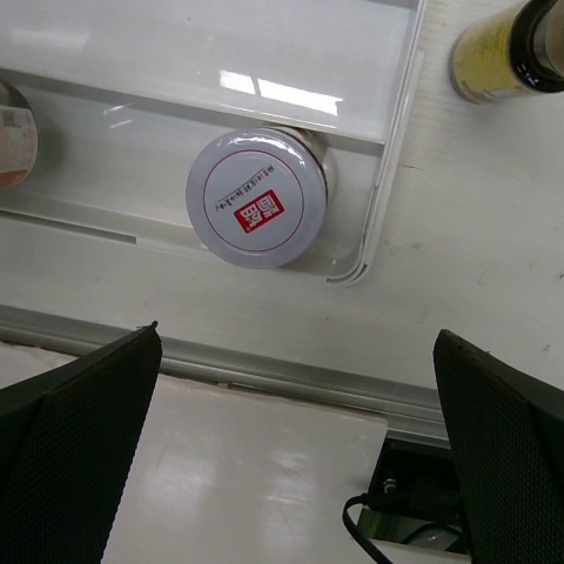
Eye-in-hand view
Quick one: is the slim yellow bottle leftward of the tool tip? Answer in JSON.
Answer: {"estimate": false}
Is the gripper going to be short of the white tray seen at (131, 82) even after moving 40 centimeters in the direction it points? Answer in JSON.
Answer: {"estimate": false}
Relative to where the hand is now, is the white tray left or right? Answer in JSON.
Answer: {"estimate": "left"}
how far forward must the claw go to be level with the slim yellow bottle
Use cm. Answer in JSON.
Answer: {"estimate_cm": 7.7}
